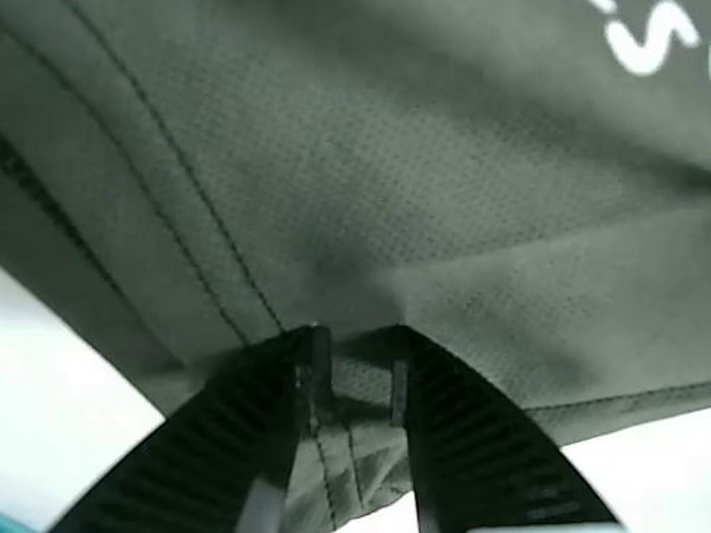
whether pixel (x=545, y=3) is farther from the viewer than pixel (x=130, y=324)
Return a boolean.

False

What's the camera's distance to pixel (x=136, y=438)? In centimeters, please. Just the number.

14.4

the camera and pixel (x=59, y=358) less than 6.3 centimetres apart? Return a boolean.

False

What depth does the camera see pixel (x=647, y=218) at? In centimeters, please. Just the number.

11.7

How much distance lies between pixel (x=647, y=218) and pixel (x=130, y=324), point to point? In centimeters, please. Just the number.

9.3

How far off is pixel (x=646, y=101) from whoever took this picture? In centimeters, please. Just the number.

10.3

